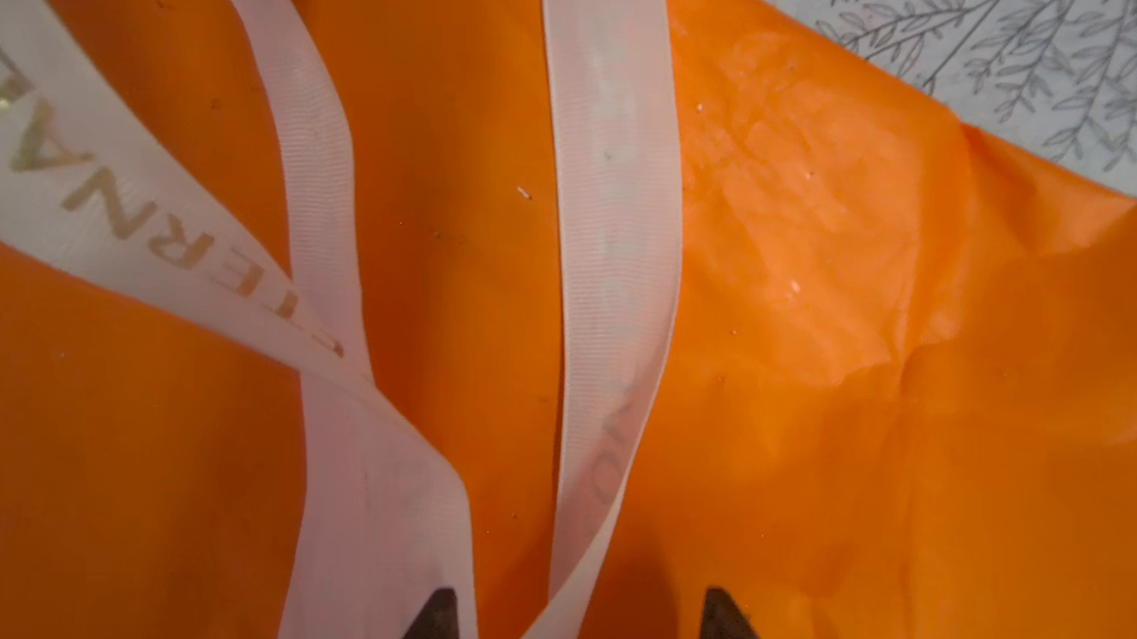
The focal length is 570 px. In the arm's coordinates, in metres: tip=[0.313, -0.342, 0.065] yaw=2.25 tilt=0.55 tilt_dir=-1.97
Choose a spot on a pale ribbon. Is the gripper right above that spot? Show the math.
Pale ribbon: at (612, 176)
Going straight down, the gripper lands at: (609, 558)
Error right in the image ≈ 0.001 m
Error up in the image ≈ 0.073 m
Image right, in the arm's axes = (cos(yaw), sin(yaw)) = (cos(2.25), sin(2.25)) = (-0.628, 0.778)
Image up, in the arm's axes = (-sin(yaw), cos(yaw)) = (-0.778, -0.628)
Move = error right * image right + error up * image up = 0.001 * (-0.628, 0.778) + 0.073 * (-0.778, -0.628) = (-0.057, -0.045) m
Goal = tip + move = (0.313, -0.342) + (-0.057, -0.045) = (0.256, -0.387) m
Distance to move = sqrt((-0.057)^2 + (-0.045)^2) = 0.073 m
Lined up (within 0.02 m)? 0.073 >= 0.02, so no
